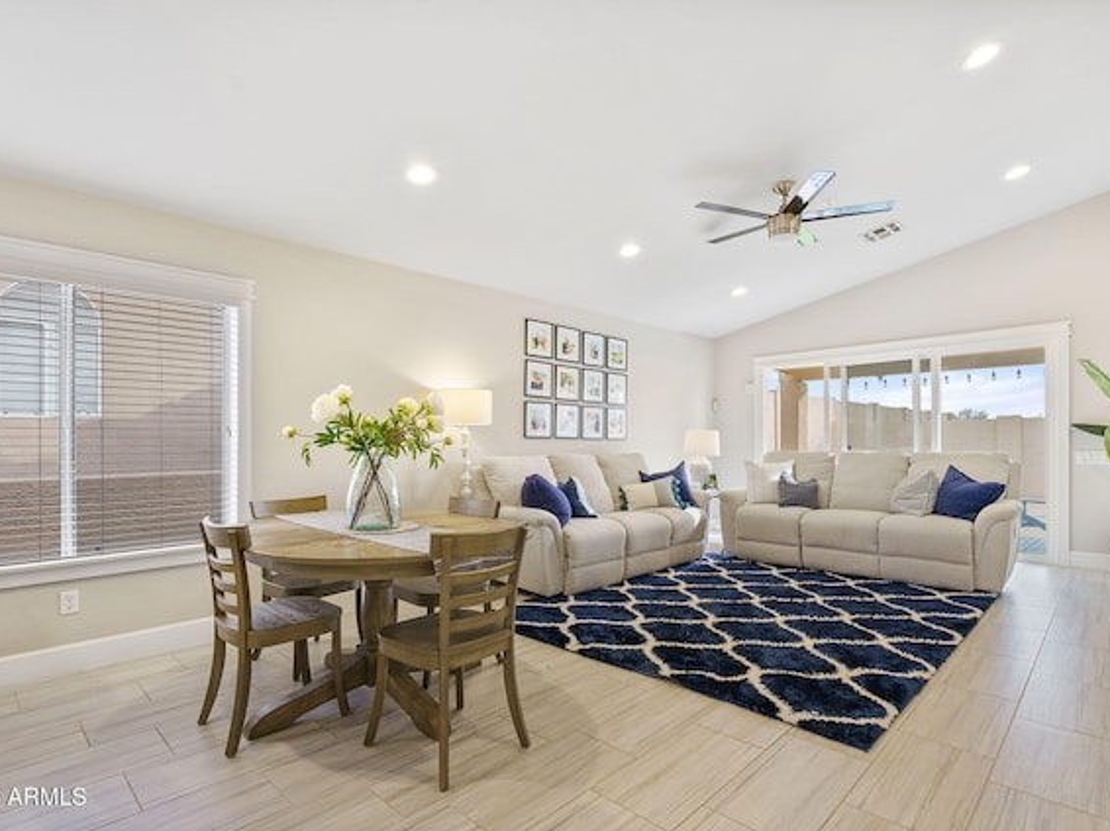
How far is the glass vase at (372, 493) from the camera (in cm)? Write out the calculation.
Opposite edges: (367, 456), (367, 531)
Physical size ≈ 33.3 cm
Size in the image = 531 - 456 = 75 px
Focal length ≈ 610 px
Depth = focal length × physical size / size in the image = 610 × 33.3 / 75 = 270.8 cm
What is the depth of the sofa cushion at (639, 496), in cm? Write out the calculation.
Opposite edges: (621, 497), (657, 497)
Physical size ≈ 32.7 cm
Size in the image = 657 - 621 = 36 px
Depth = focal length × physical size / size in the image = 610 × 32.7 / 36 = 554.1 cm
